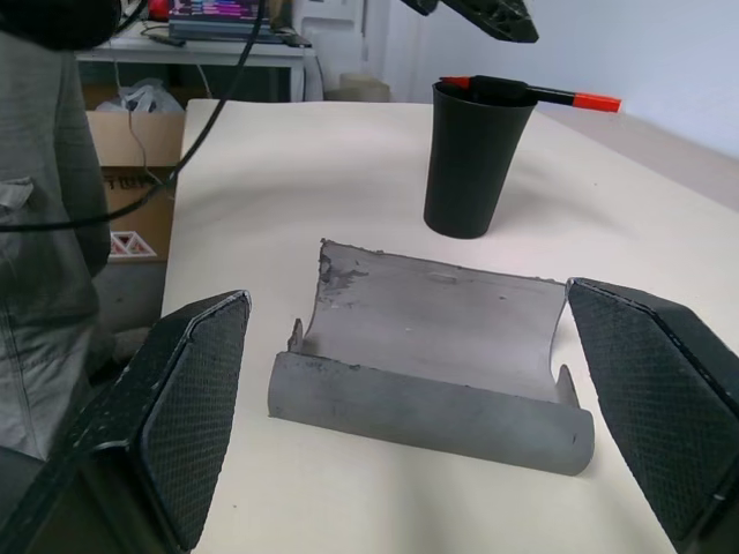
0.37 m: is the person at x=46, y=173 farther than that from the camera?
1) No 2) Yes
2
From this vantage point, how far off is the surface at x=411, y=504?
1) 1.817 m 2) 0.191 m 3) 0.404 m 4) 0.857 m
2
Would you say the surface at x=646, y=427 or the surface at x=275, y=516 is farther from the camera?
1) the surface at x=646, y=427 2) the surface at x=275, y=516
2
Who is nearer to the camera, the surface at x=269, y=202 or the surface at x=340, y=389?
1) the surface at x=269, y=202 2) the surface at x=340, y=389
2
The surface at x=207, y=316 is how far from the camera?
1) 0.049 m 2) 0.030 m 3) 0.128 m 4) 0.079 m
4
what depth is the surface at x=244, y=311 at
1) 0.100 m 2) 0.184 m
1
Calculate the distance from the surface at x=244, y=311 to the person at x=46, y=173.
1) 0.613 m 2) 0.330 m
1
